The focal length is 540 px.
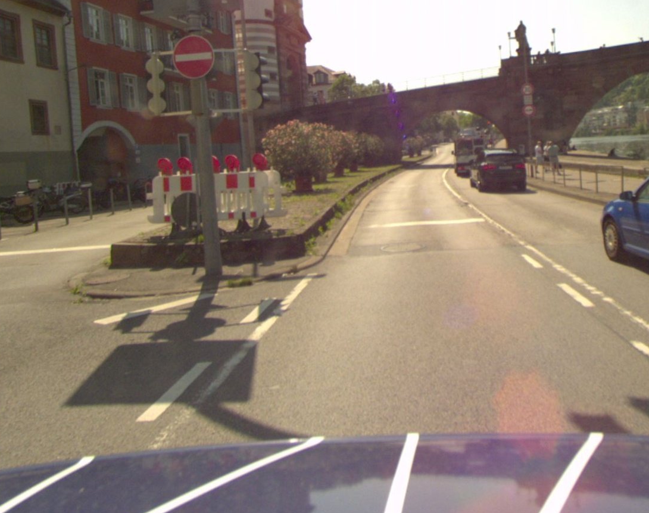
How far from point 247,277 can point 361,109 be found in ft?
152

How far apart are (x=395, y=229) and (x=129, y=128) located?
26902 mm

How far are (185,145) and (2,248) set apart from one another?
28.1 m

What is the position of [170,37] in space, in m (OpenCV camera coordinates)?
(-10.71, -15.79, 39.31)

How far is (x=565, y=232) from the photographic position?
10.9m

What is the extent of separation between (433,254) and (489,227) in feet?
12.5

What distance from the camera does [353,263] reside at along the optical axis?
9.34 meters

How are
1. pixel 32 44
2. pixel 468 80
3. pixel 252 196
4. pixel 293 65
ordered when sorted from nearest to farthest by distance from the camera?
pixel 252 196, pixel 32 44, pixel 468 80, pixel 293 65

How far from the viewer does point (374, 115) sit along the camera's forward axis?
5114 centimetres

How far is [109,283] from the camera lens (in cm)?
902

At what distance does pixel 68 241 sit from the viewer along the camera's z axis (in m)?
15.3

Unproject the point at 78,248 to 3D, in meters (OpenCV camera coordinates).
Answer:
(-5.39, -0.29, 13.64)

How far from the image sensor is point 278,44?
172 feet

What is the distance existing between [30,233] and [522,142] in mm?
40462

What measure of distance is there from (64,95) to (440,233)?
25.4 meters

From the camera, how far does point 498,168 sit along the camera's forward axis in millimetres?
19297

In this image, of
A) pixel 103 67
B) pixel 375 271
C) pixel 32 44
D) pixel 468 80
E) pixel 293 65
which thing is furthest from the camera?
pixel 293 65

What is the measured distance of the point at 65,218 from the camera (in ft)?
75.1

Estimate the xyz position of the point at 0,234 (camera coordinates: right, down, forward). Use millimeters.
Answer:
(-9590, -872, 18638)

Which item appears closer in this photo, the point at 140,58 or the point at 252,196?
the point at 252,196

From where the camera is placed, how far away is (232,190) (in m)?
9.76

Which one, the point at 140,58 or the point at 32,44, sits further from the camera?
the point at 140,58
